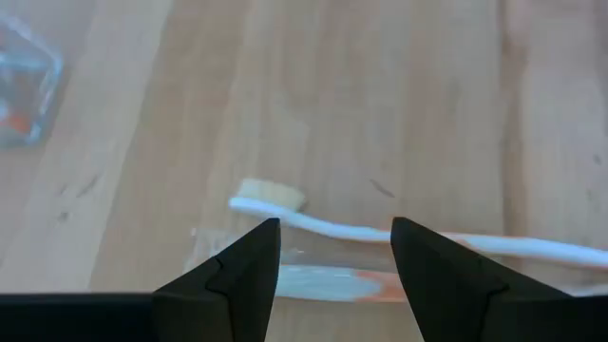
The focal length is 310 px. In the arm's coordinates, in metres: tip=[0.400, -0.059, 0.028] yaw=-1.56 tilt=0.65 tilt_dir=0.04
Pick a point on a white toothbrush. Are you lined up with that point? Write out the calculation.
White toothbrush: at (343, 228)
Where the gripper would land if it went straight down: (330, 237)
Offset right in the image ≈ 0.006 m
Offset up in the image ≈ 0.004 m
Image right, in the arm's axes = (cos(yaw), sin(yaw)) = (cos(-1.56), sin(-1.56)) = (0.011, -1.000)
Image up, in the arm's axes = (-sin(yaw), cos(yaw)) = (1.000, 0.011)
Move = offset right · image right + offset up · image up = 0.006 · (0.011, -1.000) + 0.004 · (1.000, 0.011) = (0.004, -0.006) m
Target = tip + move = (0.400, -0.059) + (0.004, -0.006) = (0.404, -0.065) m
Distance to move = √(0.004² + (-0.006)²) = 0.007 m
Lined up (within 0.02 m)? 0.007 < 0.02, so yes
